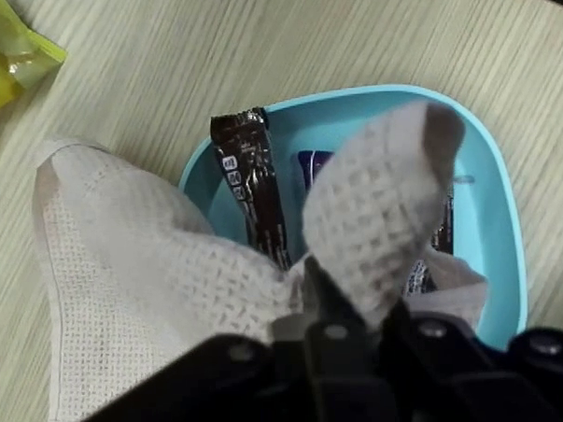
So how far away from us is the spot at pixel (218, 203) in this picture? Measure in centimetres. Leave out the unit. 41.9
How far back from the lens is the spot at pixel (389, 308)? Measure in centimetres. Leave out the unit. 14.3
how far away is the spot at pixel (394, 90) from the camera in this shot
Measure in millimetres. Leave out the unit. 395
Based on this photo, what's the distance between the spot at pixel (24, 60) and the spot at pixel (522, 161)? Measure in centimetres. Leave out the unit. 29.9
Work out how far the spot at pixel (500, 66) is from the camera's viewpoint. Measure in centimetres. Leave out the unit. 41.0
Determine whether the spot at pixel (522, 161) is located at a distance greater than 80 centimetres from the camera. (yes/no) No.
